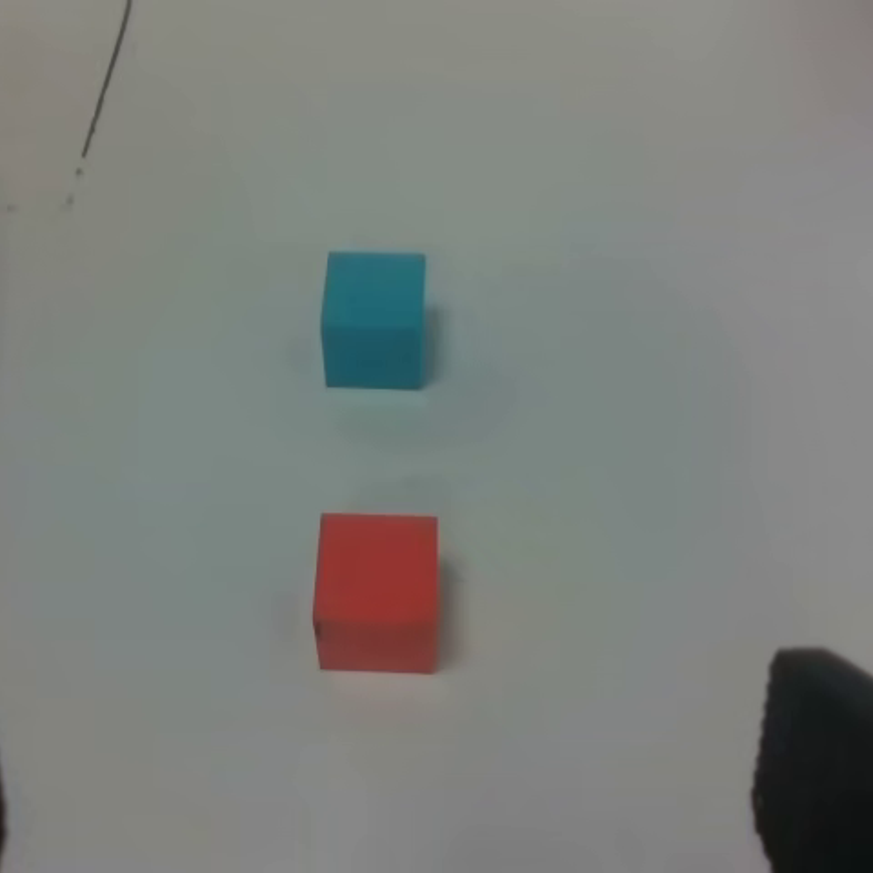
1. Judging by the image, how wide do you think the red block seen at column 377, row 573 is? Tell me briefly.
About 4.0 centimetres.
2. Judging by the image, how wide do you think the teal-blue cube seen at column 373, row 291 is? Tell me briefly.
About 4.0 centimetres.
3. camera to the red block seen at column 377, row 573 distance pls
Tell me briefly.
Close to 35.9 centimetres.
